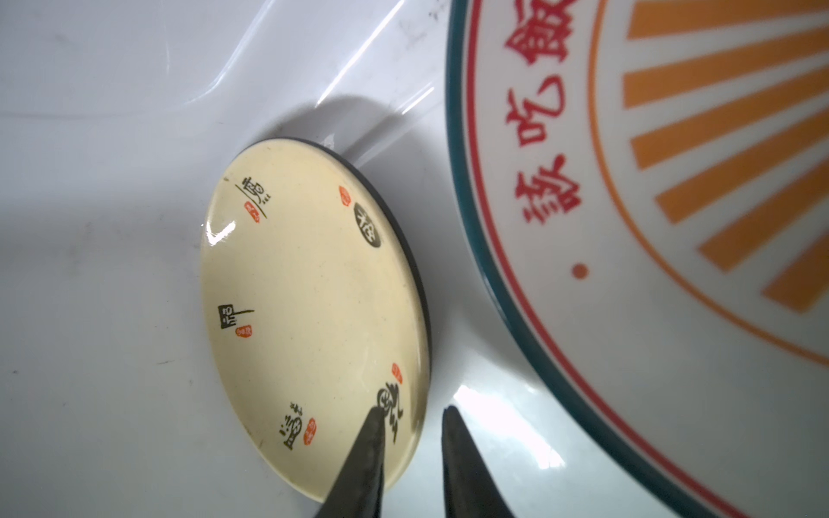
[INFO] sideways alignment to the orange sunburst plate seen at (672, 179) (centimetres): right 5.4
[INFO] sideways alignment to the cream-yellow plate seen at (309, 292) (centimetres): left 4.8
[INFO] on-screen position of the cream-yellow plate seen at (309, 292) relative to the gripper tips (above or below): above
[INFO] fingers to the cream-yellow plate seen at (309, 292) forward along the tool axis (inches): 2.2
